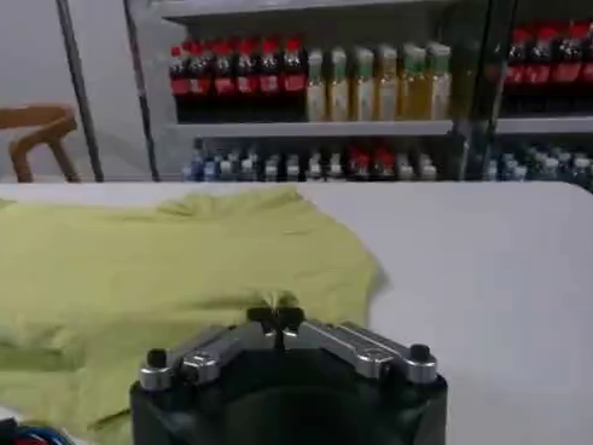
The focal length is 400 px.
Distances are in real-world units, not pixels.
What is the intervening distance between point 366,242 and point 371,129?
2.900ft

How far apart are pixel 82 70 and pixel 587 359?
2121 mm

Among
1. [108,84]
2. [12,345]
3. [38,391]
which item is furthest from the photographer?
[108,84]

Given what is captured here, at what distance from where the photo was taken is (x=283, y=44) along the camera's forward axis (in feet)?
4.07

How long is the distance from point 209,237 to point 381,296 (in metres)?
0.20

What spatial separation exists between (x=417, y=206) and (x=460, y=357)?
25.5 cm

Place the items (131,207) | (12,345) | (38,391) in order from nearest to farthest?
(38,391) → (12,345) → (131,207)

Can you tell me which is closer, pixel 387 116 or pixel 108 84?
pixel 387 116

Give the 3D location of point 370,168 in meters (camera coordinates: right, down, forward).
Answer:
(0.240, -0.176, 1.345)

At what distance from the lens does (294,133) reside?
4.138ft

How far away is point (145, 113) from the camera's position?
1.19 meters

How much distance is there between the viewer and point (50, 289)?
34.5cm

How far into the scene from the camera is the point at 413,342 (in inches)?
11.33

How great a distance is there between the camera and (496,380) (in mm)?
257

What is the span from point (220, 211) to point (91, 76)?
1.73 metres

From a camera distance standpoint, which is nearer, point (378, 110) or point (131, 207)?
point (131, 207)

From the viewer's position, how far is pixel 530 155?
1.34 metres

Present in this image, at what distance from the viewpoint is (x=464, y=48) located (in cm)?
114.3

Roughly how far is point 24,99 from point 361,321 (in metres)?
2.25

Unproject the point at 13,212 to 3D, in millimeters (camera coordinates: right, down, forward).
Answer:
(-381, -14, 508)

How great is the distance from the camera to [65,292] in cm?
34.3

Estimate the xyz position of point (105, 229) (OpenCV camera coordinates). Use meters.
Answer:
(-0.225, 0.008, 0.455)

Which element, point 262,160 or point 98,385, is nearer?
point 98,385
